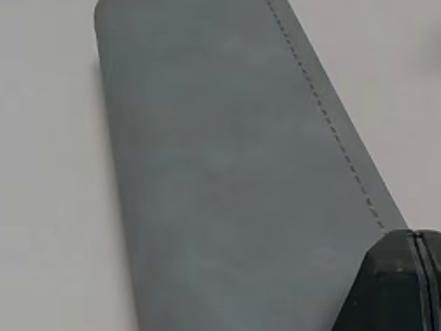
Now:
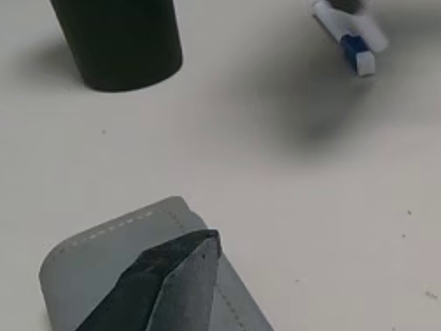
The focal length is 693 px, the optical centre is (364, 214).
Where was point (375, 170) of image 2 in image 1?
out of view
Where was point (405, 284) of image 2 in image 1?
out of view
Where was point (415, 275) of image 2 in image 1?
out of view
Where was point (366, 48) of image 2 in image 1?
out of view
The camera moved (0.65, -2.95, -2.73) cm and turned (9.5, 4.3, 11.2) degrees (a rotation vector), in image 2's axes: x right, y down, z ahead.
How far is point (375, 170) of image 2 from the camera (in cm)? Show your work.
Same point in image 1: out of view, so can't triangulate
Depth by eye ≈ 32.2 cm
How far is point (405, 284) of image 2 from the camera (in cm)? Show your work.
Same point in image 1: out of view, so can't triangulate
Depth by eye ≈ 25.6 cm
